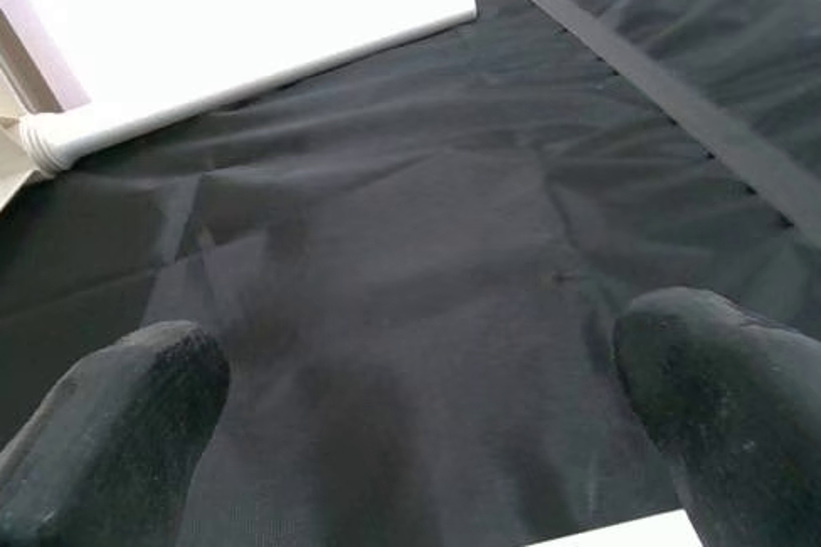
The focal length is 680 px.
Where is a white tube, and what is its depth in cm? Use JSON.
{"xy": [63, 138], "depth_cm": 57.9}
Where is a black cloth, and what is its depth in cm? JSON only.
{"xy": [402, 191], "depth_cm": 38.2}
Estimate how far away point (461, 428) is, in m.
0.227
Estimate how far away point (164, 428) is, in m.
0.079
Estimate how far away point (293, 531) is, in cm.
21.4
